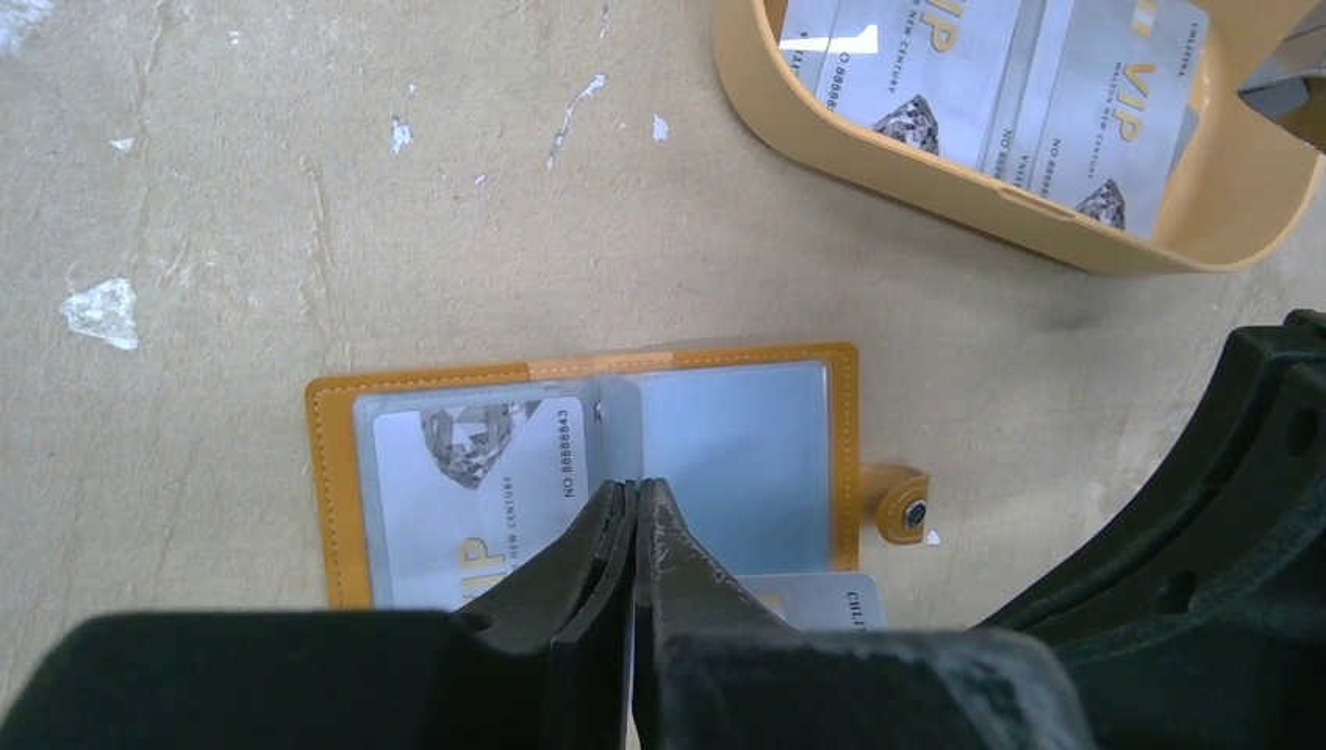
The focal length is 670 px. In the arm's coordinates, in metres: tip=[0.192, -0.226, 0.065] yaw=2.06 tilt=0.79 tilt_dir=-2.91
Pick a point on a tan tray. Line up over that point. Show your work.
Tan tray: at (1250, 171)
Where the gripper would land: (605, 459)
Offset right in the picture: about 0.210 m
Offset up in the picture: about 0.090 m
Picture right, in the arm's axes = (cos(yaw), sin(yaw)) = (cos(2.06), sin(2.06)) = (-0.470, 0.883)
Picture up, in the arm's axes = (-sin(yaw), cos(yaw)) = (-0.883, -0.470)
Move = offset right * picture right + offset up * picture up = 0.210 * (-0.470, 0.883) + 0.090 * (-0.883, -0.470) = (-0.178, 0.143) m
Target = tip + move = (0.192, -0.226) + (-0.178, 0.143) = (0.014, -0.083) m
Distance to move = sqrt((-0.178)^2 + 0.143^2) = 0.228 m
Lined up already (within 0.02 m)? 0.228 >= 0.02, so no
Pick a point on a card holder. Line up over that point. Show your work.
Card holder: at (466, 453)
Where the gripper would land: (605, 459)
Offset right in the picture: about -0.038 m
Offset up in the picture: about 0.003 m
Picture right, in the arm's axes = (cos(yaw), sin(yaw)) = (cos(2.06), sin(2.06)) = (-0.470, 0.883)
Picture up, in the arm's axes = (-sin(yaw), cos(yaw)) = (-0.883, -0.470)
Move = offset right * picture right + offset up * picture up = -0.038 * (-0.470, 0.883) + 0.003 * (-0.883, -0.470) = (0.015, -0.035) m
Target = tip + move = (0.192, -0.226) + (0.015, -0.035) = (0.207, -0.261) m
Distance to move = sqrt(0.015^2 + (-0.035)^2) = 0.038 m
Lined up already (within 0.02 m)? 0.038 >= 0.02, so no
